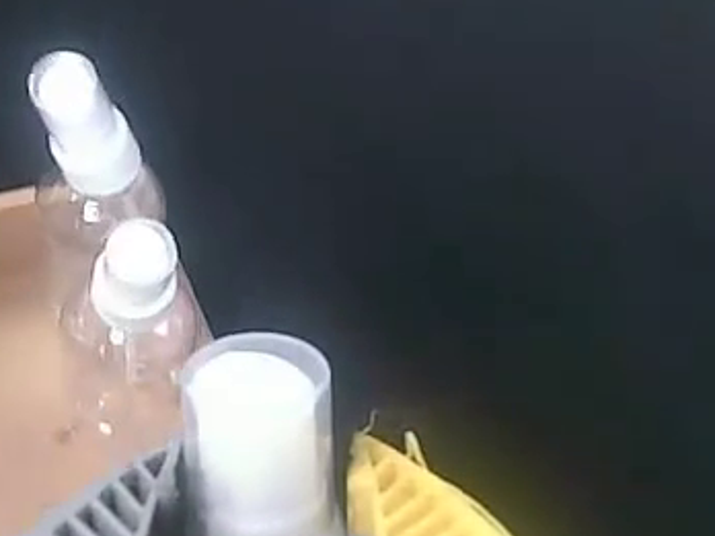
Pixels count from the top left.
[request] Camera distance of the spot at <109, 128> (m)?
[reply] 0.270
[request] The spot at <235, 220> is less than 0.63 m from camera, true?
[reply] Yes
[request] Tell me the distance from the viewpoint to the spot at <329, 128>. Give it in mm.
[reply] 463
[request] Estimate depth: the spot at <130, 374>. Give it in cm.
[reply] 33.0
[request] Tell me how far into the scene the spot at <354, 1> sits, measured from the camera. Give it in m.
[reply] 0.501
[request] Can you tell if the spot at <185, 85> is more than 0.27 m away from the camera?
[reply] Yes
